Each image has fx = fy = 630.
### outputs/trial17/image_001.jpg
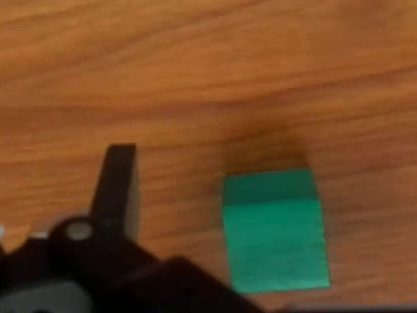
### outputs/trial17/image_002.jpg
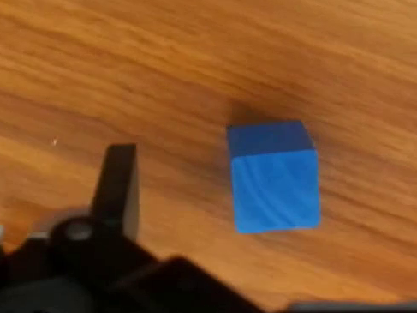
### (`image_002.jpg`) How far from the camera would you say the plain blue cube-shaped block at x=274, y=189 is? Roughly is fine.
Around 8in

